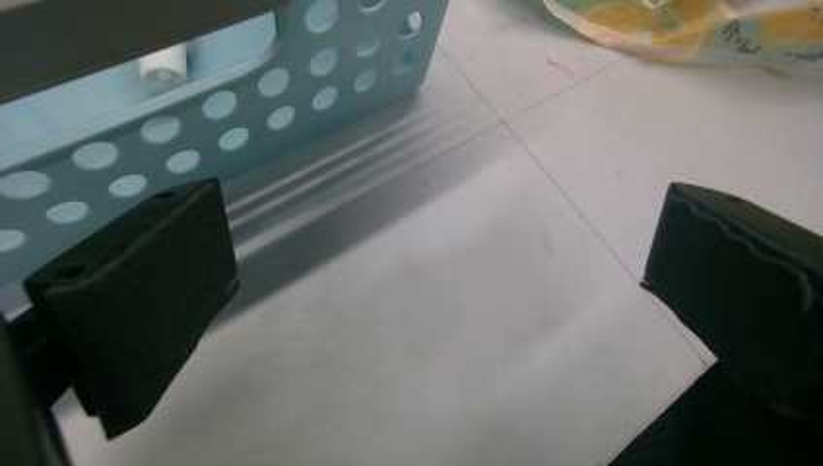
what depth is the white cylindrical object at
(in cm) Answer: 13.2 cm
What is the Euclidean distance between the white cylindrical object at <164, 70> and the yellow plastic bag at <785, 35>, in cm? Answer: 23.3 cm
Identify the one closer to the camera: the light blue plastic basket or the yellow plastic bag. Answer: the light blue plastic basket
